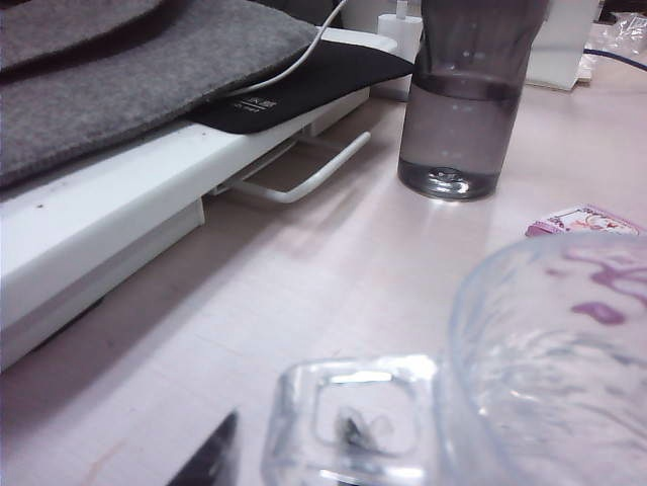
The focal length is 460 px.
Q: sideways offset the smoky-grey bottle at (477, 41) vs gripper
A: 88 mm to the right
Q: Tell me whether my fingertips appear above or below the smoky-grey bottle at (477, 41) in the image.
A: below
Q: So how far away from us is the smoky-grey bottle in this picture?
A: 256 mm
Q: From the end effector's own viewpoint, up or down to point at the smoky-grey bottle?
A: up
